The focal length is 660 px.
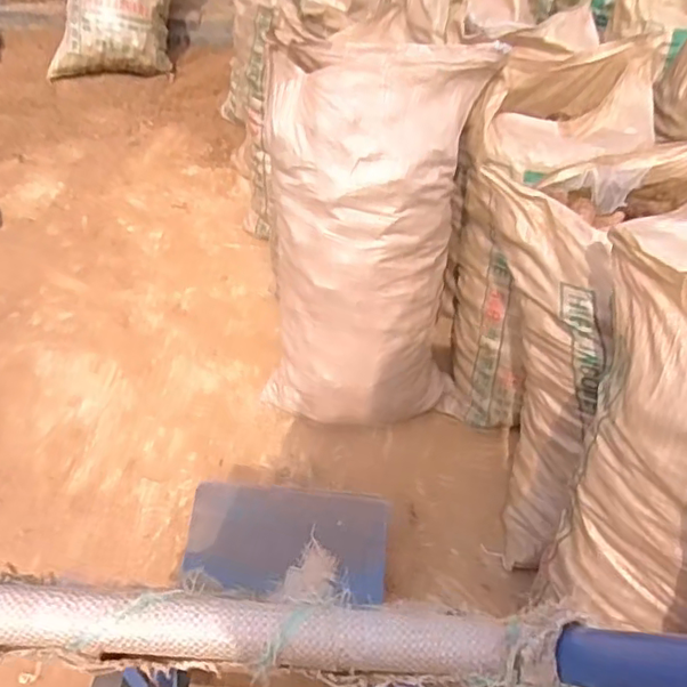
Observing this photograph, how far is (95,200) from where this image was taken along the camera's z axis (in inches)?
93.47

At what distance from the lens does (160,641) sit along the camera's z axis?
38.6cm

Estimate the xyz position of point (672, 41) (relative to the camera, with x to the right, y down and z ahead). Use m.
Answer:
(0.987, -0.905, 1.987)

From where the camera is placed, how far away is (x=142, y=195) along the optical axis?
2421 mm

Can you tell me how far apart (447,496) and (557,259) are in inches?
27.48

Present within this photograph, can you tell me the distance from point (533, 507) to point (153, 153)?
1.967m

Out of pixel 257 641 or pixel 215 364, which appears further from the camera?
pixel 215 364

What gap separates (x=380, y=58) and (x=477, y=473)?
98.3cm

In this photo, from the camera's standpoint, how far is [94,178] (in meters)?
2.475

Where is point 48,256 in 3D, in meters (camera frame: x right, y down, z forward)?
(-0.949, -0.281, 2.133)

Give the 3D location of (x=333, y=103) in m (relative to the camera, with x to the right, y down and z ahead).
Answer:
(-0.019, -0.469, 1.295)

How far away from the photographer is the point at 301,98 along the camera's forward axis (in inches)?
52.73

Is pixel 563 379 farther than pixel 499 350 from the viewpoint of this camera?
No

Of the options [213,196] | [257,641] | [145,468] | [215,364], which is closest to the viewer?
[257,641]

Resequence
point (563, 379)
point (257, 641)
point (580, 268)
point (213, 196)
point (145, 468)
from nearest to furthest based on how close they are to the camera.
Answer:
point (257, 641), point (580, 268), point (563, 379), point (145, 468), point (213, 196)

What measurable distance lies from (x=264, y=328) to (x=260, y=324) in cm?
2.0

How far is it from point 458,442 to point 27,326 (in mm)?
1263

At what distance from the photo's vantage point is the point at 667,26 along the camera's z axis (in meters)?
1.977

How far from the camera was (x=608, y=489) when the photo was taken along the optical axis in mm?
998

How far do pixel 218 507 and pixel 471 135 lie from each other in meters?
0.990

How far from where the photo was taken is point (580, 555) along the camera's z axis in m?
1.046

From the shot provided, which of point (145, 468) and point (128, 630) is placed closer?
point (128, 630)

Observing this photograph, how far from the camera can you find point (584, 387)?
3.960 feet
